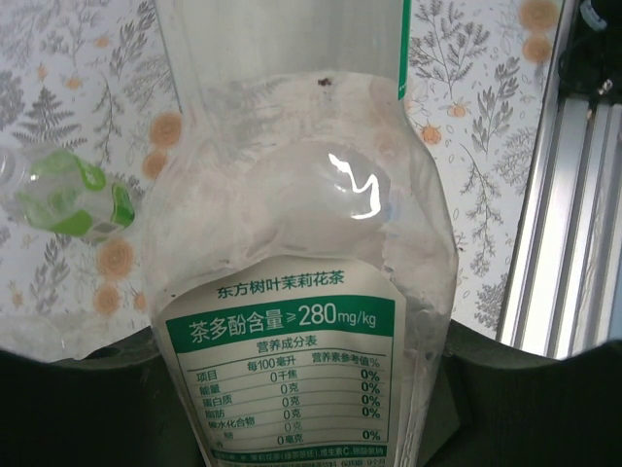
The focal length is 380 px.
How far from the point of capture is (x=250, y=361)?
0.226 ft

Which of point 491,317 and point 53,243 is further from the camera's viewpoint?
point 53,243

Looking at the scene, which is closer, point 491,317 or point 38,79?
point 491,317

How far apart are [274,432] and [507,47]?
44.9cm

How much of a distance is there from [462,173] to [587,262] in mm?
140

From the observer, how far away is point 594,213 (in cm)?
35.7

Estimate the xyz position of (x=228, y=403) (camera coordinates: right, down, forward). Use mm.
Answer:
(-15, 32, 72)

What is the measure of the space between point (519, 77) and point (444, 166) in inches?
4.87

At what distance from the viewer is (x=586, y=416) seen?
0.120 feet

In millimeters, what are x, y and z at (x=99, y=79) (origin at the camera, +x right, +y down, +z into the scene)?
(-236, -176, 428)

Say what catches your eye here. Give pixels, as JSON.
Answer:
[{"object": "labelled bottle", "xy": [300, 293]}]

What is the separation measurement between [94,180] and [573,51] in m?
0.465

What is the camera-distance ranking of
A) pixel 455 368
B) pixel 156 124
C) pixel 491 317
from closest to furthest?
pixel 455 368 < pixel 491 317 < pixel 156 124

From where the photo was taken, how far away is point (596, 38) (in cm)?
36.9

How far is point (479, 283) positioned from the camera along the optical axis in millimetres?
355

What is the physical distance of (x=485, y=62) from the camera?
0.391 metres

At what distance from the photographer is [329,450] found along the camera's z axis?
7.5 centimetres

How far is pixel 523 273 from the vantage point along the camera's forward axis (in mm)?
353
